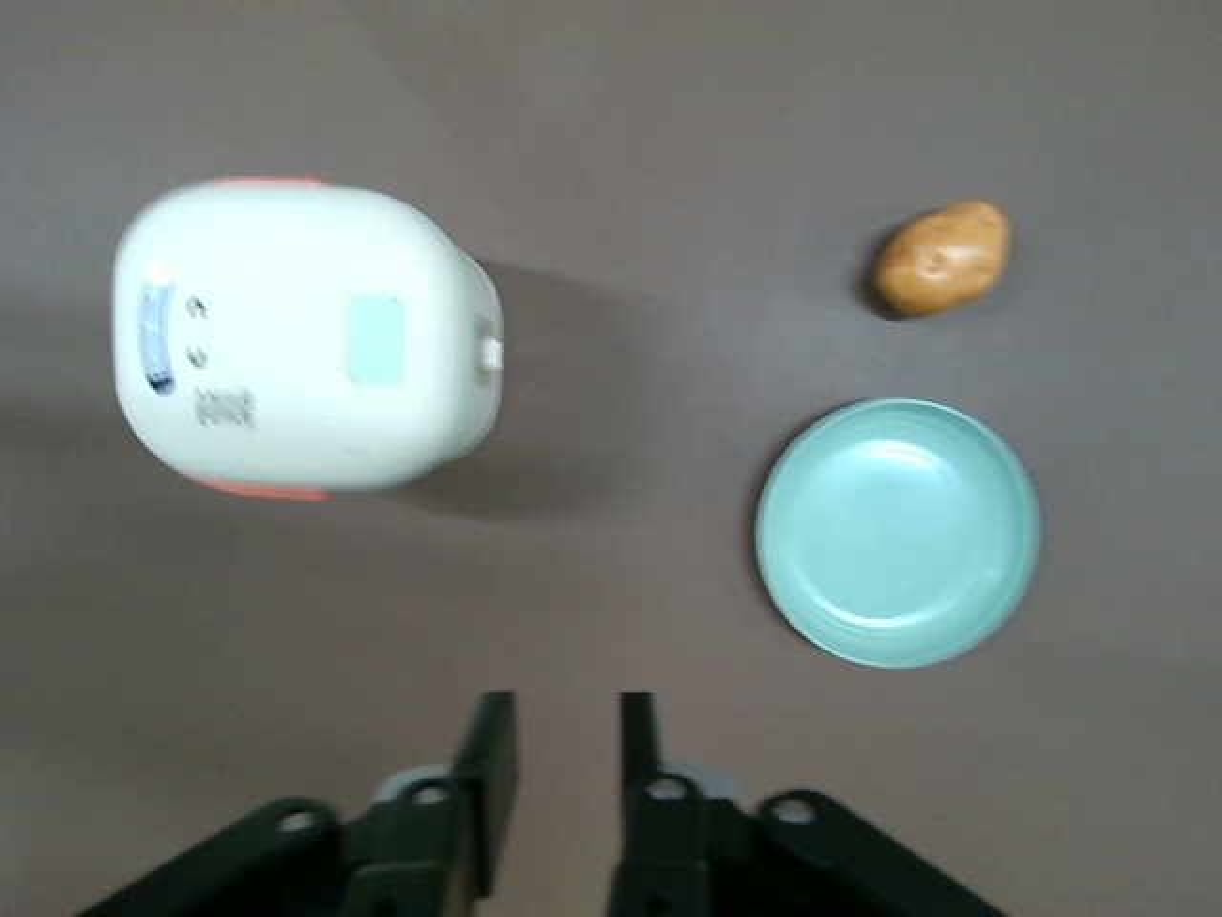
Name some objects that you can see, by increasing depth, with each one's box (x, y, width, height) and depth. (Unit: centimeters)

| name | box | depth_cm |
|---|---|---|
| white rounded plastic device | [113, 178, 391, 321] | 37.6 |
| brown potato | [874, 201, 136, 116] | 48.9 |
| turquoise plate | [756, 399, 283, 270] | 54.8 |

